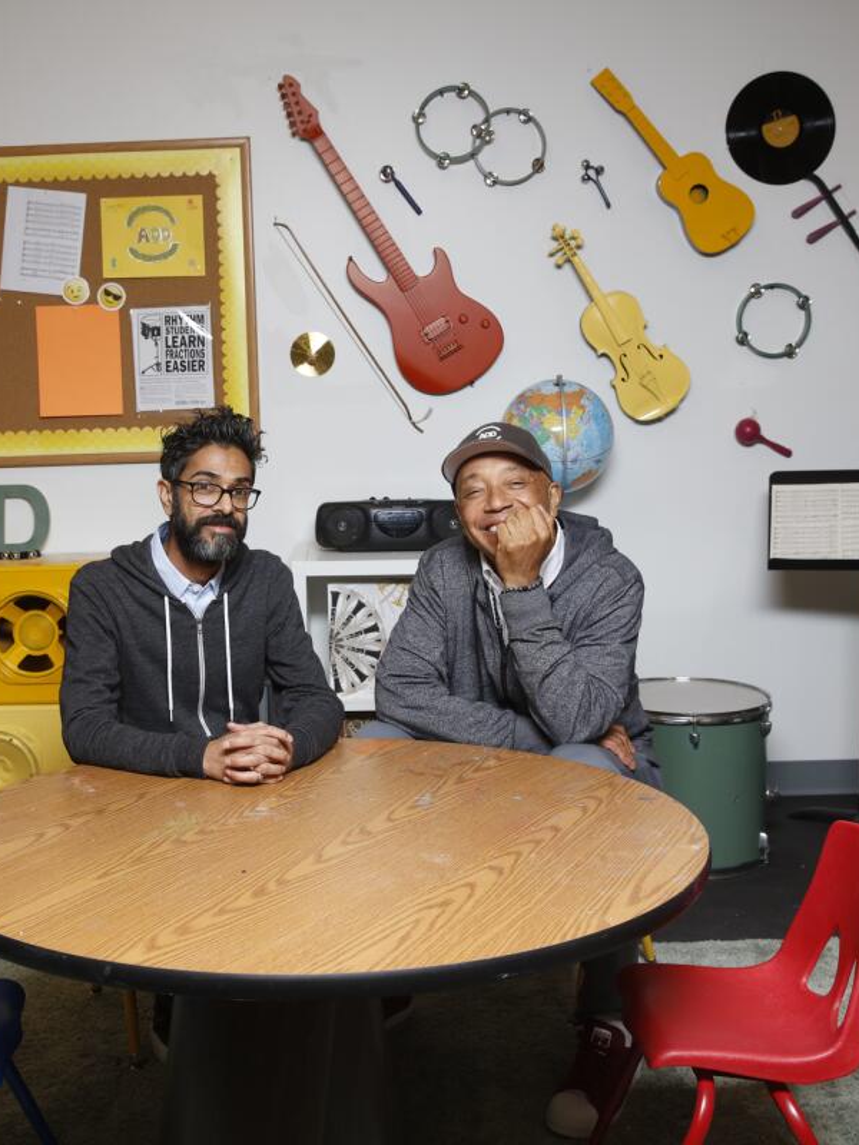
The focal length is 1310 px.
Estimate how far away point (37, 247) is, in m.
3.834
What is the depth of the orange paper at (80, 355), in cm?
387.7
